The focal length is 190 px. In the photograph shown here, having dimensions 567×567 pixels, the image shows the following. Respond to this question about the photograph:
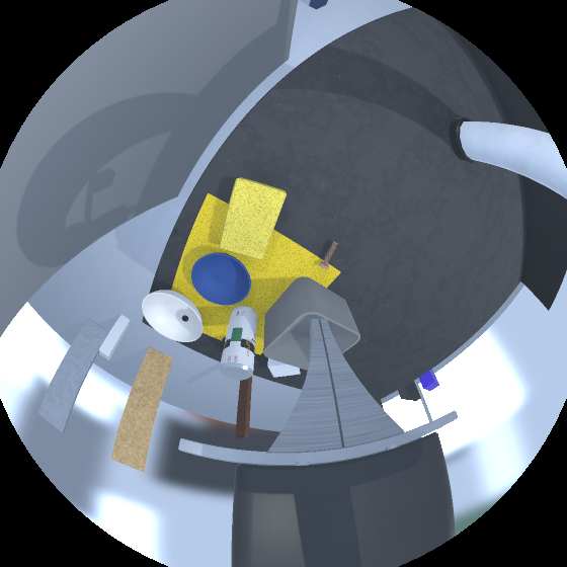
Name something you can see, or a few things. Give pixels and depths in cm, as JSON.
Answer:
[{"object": "can", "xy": [240, 344], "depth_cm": 28.1}, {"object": "bolt", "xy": [324, 262], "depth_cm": 30.1}, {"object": "block", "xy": [281, 369], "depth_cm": 43.3}, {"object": "bin", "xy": [300, 305], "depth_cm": 27.3}, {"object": "bowl", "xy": [221, 278], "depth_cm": 31.8}, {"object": "sponge", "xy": [251, 218], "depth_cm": 23.6}]

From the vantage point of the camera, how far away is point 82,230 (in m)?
0.303

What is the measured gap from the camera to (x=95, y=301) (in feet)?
4.588

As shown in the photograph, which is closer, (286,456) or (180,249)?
(286,456)

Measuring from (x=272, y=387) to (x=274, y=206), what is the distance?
2.618 meters

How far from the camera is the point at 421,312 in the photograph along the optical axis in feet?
1.329

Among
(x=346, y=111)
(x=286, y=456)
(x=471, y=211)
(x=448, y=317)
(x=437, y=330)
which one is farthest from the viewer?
(x=437, y=330)

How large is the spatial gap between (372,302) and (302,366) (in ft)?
0.640

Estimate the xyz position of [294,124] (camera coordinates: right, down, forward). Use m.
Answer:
(0.014, -0.210, 0.188)

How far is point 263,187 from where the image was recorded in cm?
21.4

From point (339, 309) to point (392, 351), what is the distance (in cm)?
35.4

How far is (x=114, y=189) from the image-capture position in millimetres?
362

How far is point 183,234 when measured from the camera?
272 mm

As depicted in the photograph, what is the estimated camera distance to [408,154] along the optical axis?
0.665 ft

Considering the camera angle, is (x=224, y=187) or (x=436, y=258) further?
(x=436, y=258)

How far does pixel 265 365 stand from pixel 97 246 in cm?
173.9

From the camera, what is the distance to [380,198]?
0.250 metres

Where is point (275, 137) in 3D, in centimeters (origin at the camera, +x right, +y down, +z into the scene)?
(-1.0, -19.3, 19.9)
